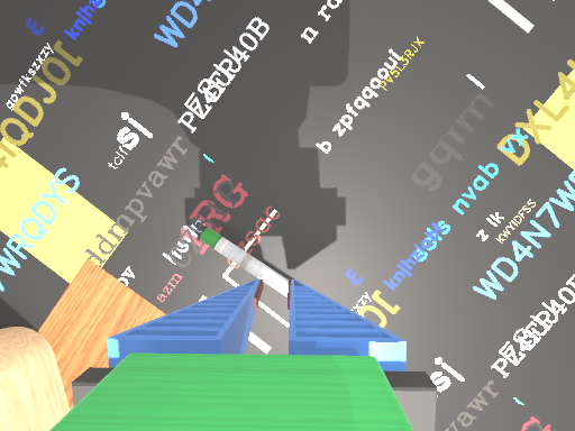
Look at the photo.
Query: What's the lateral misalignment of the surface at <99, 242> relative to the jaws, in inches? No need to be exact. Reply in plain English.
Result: Relative to the jaws, the side-to-side position of the surface at <99, 242> is 5 in to the left.
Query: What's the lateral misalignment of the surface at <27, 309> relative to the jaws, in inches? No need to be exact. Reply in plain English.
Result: Relative to the jaws, the side-to-side position of the surface at <27, 309> is 7 in to the left.
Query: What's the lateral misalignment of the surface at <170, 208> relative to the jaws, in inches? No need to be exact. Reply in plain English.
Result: Relative to the jaws, the side-to-side position of the surface at <170, 208> is 3 in to the left.
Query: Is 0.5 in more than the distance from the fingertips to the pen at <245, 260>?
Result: no
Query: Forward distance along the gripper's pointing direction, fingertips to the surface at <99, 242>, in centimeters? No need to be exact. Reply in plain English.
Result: Counting only the direction the gripper points, the surface at <99, 242> is ahead of the jaw tips by 2 cm.
